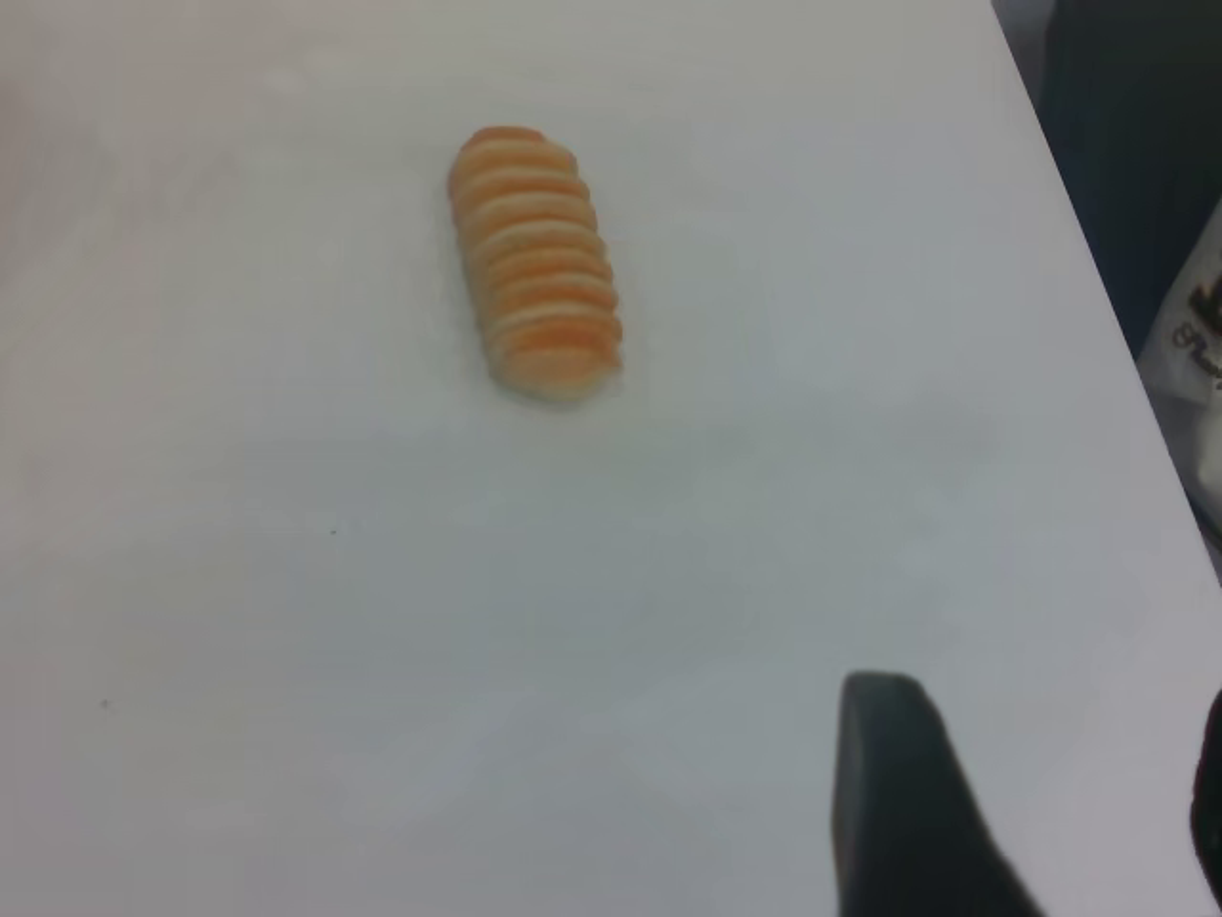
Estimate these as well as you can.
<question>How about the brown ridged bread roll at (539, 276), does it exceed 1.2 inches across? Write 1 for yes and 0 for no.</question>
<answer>1</answer>
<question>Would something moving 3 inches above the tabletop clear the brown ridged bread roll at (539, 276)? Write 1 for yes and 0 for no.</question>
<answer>1</answer>
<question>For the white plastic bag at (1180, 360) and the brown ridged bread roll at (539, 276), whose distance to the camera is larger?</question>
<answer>white plastic bag</answer>
